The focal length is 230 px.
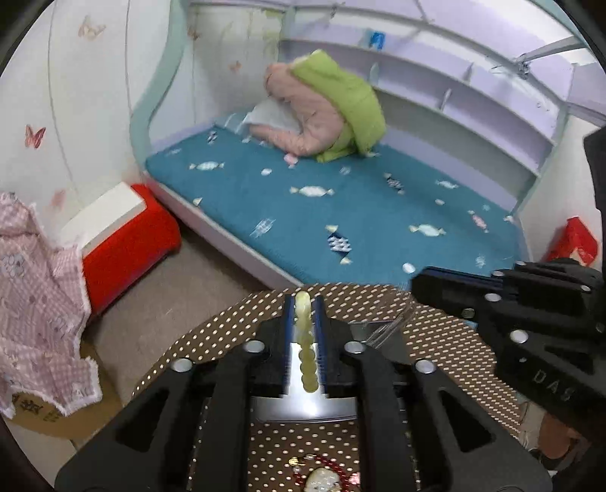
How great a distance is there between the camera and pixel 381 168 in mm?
1159

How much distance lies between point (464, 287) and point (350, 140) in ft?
3.764

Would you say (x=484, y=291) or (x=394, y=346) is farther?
(x=394, y=346)

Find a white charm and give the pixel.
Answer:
(322, 477)

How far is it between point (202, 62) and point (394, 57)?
3.659 feet

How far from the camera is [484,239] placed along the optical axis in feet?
2.874

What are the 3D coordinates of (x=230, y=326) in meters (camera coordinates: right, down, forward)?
(-0.089, 0.101, 0.262)

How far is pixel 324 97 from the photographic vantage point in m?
0.935

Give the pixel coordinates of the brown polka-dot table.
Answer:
(227, 333)

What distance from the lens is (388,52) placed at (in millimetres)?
925

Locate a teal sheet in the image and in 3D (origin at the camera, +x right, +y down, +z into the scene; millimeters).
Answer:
(360, 211), at (224, -127, 890)

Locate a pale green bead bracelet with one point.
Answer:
(305, 340)

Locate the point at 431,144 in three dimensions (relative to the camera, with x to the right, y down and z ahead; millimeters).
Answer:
(813, -632, 1216)

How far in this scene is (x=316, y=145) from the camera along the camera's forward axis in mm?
1042

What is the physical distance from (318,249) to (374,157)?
2.644 feet

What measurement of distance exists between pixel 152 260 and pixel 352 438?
3.768ft

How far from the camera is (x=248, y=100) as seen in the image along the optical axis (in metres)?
1.377

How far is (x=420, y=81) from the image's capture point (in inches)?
38.55

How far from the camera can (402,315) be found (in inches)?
11.64

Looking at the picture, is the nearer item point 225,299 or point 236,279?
point 225,299

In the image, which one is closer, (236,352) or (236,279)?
(236,352)

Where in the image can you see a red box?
(125, 235)
